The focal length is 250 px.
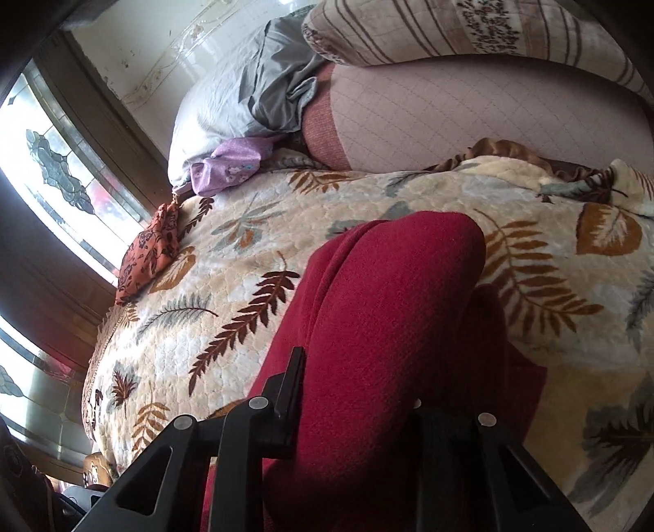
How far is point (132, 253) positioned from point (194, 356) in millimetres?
455

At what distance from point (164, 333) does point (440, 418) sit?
44.3 centimetres

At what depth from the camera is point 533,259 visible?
0.658 feet

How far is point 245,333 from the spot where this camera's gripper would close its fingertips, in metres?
0.203

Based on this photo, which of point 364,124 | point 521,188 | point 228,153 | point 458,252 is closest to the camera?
point 458,252

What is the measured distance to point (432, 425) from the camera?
6.7 centimetres

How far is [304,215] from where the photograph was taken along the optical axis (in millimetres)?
383

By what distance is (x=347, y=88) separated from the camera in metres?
0.327

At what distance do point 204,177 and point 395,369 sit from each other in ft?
1.831

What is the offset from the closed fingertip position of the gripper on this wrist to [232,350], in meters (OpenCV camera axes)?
(-0.122, 0.038, 0.165)

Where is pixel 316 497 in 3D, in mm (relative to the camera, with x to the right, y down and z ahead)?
(-4, 66, 61)

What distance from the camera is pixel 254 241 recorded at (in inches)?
15.77

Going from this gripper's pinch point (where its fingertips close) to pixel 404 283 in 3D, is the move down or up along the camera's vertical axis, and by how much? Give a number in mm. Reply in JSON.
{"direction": "up", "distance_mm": 39}

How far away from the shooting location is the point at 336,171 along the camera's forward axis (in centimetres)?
44.1

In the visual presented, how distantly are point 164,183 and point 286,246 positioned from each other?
975 mm

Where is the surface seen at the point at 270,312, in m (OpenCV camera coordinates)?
(-0.072, 0.026, 0.305)

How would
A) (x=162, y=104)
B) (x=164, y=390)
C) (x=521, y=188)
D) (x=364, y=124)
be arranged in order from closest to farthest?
(x=521, y=188) < (x=164, y=390) < (x=364, y=124) < (x=162, y=104)

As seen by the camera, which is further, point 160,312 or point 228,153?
point 228,153

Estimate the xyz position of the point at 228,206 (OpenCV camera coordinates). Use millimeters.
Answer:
(-216, -183, 493)

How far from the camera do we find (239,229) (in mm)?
437

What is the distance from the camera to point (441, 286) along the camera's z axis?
0.283 feet

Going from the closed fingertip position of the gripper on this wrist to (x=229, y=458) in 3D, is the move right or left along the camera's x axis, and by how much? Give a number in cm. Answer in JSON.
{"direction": "left", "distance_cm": 2.7}

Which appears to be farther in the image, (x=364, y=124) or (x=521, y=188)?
(x=364, y=124)

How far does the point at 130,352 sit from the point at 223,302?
27.8 cm

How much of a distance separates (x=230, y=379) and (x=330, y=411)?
0.238 m

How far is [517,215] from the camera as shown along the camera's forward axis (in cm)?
23.2
